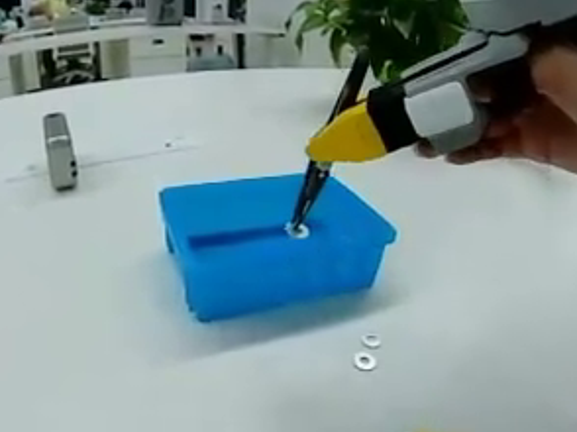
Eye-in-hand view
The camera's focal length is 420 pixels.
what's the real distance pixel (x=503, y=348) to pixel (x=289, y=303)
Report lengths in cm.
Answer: ~18.1 centimeters
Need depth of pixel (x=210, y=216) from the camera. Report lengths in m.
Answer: ~0.360 meters
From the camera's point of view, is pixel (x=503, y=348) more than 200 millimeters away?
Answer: yes
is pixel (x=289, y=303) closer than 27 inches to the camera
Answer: yes
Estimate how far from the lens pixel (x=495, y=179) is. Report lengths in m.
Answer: ~0.607 meters
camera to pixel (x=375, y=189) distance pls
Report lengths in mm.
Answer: ~510 millimeters
